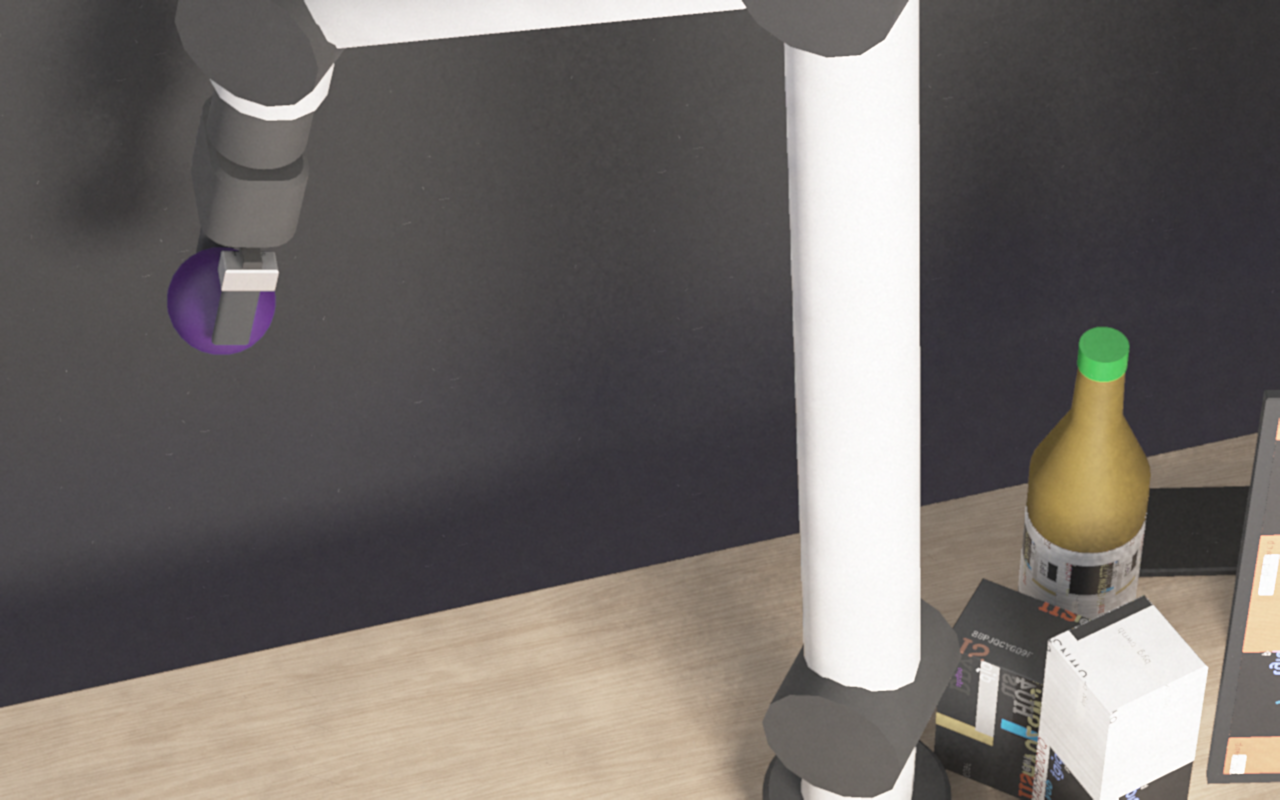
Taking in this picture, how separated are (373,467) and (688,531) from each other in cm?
27.0

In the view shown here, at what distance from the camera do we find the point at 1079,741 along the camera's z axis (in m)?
2.586

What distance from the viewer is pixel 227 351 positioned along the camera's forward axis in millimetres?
2615

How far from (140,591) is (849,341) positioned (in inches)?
32.07

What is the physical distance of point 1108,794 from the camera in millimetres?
2592

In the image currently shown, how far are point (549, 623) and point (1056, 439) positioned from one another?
38.9 centimetres

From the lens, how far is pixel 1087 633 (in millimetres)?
2570

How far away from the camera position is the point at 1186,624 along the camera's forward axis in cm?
282.9

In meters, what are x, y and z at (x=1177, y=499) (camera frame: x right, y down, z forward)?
(0.366, 0.068, 2.893)

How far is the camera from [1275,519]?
2425mm

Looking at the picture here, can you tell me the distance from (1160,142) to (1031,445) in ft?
0.988

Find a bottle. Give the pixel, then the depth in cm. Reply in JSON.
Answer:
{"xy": [1087, 492], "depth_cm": 264.2}

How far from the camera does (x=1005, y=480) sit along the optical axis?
3.174 meters

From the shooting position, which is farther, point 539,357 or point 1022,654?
point 539,357

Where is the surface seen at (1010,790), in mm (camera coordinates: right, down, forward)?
(238, 251, 2730)

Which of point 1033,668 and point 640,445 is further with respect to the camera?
point 640,445

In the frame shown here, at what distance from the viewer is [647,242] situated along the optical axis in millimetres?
2881
